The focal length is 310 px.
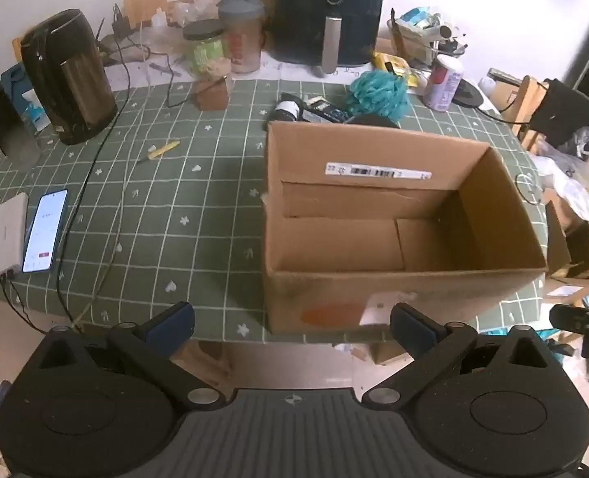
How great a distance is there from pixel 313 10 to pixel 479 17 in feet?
2.324

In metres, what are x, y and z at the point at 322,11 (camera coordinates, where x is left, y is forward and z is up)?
(-0.058, 0.506, 0.473)

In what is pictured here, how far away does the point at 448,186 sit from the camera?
13.98 inches

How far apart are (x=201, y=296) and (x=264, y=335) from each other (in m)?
0.093

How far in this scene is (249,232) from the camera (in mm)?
415

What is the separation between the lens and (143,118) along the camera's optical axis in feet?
1.743

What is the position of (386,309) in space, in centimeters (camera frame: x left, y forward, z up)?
(-8.7, 27.5, -6.7)

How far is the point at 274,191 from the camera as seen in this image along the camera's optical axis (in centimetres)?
26.5

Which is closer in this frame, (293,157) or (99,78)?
(293,157)

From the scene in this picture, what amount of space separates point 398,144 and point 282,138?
0.124 m

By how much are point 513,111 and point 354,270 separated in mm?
670

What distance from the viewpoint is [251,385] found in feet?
3.217

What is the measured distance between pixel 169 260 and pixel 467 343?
38.0 centimetres

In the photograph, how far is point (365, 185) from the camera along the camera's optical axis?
355mm

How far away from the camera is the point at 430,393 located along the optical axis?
5.8cm

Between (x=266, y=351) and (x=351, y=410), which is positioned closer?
(x=351, y=410)

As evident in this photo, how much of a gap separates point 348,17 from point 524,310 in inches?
25.75

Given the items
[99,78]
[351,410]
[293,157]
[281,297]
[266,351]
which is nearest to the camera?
[351,410]

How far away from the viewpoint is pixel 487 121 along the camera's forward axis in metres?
0.603

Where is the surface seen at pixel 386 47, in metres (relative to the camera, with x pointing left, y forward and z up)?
(-0.269, 0.734, 0.554)

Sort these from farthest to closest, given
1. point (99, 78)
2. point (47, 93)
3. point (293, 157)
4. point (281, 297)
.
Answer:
point (99, 78), point (47, 93), point (293, 157), point (281, 297)

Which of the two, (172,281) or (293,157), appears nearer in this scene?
(293,157)

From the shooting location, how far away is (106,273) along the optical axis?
1.216ft
